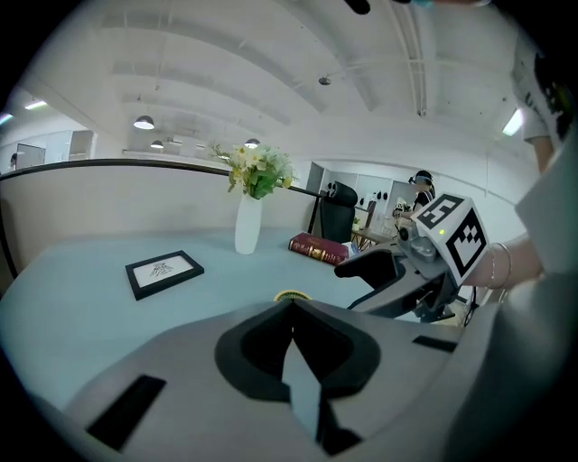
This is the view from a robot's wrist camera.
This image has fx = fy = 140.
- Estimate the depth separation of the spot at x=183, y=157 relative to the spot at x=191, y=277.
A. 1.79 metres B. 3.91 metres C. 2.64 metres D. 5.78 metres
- B.
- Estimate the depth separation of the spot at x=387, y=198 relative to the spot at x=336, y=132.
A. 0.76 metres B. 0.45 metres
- A.
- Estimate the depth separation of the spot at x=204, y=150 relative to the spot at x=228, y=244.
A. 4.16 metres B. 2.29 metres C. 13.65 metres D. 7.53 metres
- A.
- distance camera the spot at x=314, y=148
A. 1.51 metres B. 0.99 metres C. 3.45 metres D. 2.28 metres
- C.
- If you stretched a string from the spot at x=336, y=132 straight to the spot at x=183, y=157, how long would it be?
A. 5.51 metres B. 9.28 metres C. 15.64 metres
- A.
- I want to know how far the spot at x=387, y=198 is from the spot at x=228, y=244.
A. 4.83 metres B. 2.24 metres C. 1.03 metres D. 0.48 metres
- A.
